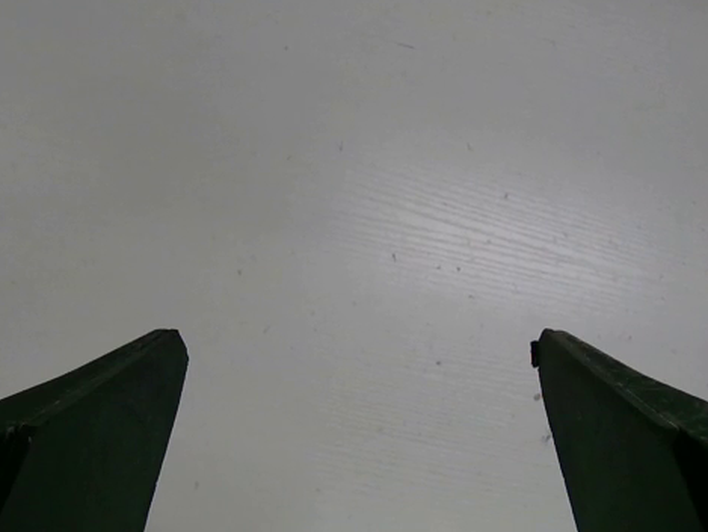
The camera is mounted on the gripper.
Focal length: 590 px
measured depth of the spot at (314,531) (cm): 35
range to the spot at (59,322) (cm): 35
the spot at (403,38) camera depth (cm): 41
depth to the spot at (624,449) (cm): 10
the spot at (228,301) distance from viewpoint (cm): 37
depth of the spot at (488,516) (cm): 36
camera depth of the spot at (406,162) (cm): 39
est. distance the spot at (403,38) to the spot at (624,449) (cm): 36
